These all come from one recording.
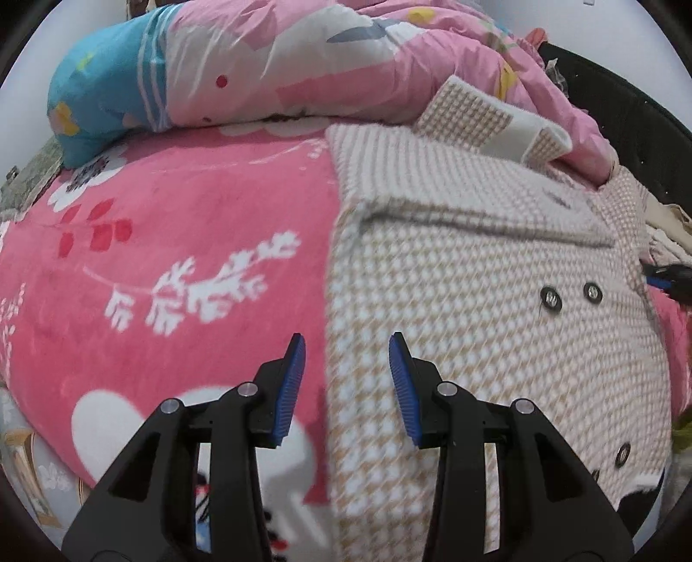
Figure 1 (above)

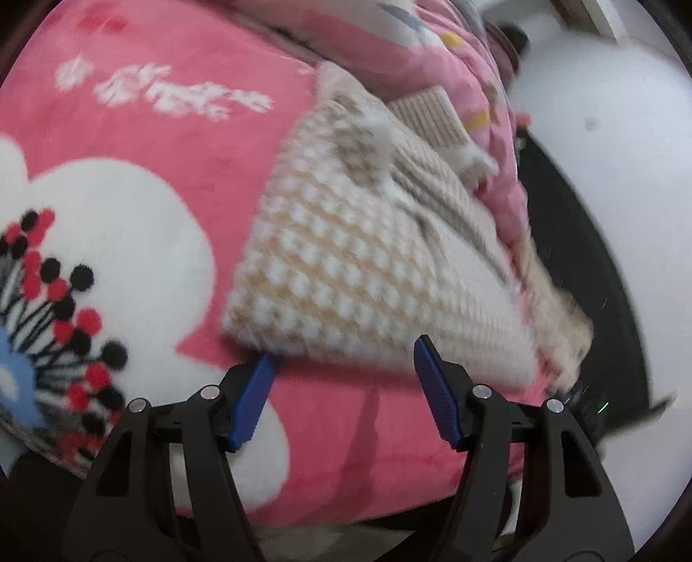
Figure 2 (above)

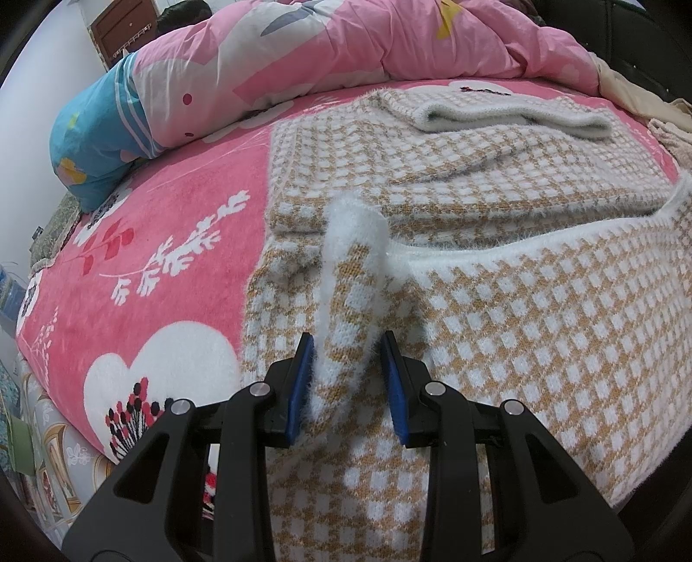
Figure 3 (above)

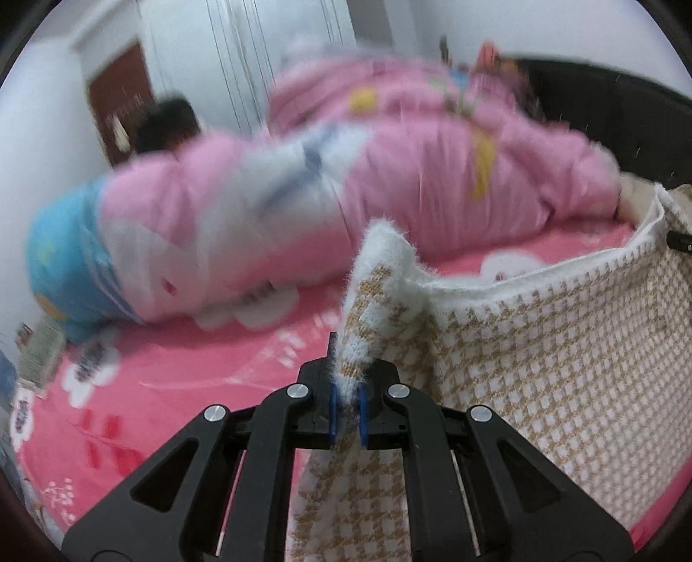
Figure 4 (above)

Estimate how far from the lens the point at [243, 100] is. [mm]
1577mm
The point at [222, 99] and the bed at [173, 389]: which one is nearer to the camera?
The bed at [173, 389]
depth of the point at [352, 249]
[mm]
302mm
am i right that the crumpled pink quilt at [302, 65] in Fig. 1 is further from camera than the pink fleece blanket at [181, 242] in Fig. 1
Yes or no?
Yes
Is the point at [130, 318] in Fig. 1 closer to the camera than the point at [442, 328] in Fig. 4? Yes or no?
No
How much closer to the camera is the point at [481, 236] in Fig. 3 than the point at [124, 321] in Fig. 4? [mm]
276mm
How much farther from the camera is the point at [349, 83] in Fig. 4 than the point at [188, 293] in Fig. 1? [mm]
244mm
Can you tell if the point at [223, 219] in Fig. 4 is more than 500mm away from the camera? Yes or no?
No
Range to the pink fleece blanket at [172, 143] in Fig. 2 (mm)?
102mm
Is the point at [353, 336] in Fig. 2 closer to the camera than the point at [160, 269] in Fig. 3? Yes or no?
Yes
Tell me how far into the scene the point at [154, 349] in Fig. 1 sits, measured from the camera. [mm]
147mm
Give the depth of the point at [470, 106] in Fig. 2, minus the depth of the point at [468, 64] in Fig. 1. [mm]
103mm
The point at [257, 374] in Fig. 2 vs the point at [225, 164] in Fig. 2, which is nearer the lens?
The point at [257, 374] in Fig. 2
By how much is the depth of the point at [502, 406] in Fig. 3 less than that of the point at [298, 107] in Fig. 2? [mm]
135mm
